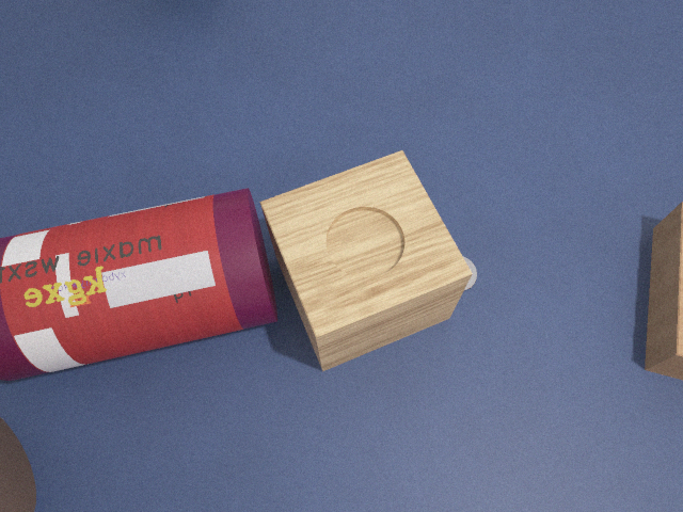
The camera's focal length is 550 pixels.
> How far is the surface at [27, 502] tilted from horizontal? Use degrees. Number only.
90
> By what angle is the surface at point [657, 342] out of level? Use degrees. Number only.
90
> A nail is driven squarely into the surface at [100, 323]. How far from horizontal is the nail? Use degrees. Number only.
39
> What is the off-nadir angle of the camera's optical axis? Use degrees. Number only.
25
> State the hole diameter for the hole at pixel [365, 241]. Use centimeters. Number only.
3
